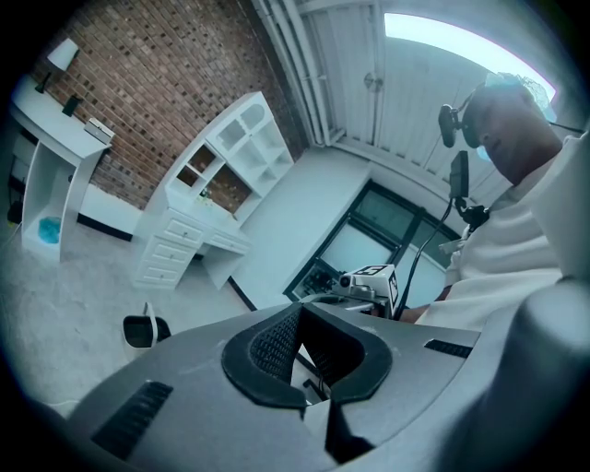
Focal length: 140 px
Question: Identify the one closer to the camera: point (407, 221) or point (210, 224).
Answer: point (210, 224)

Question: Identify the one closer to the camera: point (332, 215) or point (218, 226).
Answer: point (218, 226)

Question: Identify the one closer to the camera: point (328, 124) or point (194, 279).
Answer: point (194, 279)

